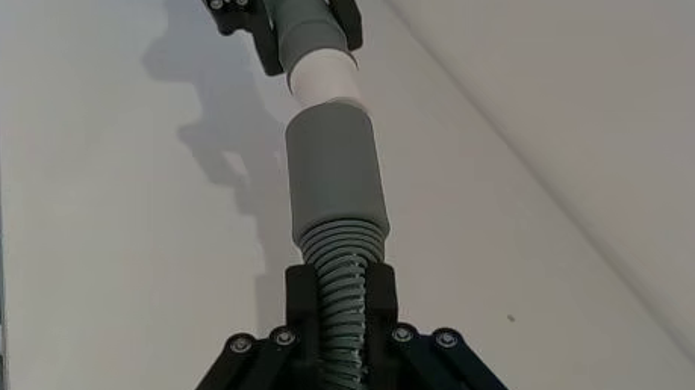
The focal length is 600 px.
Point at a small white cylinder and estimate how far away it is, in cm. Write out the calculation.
Position in the image: (324, 73)
Edges: (289, 77), (356, 79)
Span in the image = sqrt((356 - 289)**2 + (79 - 77)**2) = 67 px
Actual span ~ 2.4 cm
Depth = focal length * actual span / span in the image = 600 * 2.4 / 67 = 21.5 cm
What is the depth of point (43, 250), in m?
0.334
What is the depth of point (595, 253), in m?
0.505
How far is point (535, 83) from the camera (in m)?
0.597
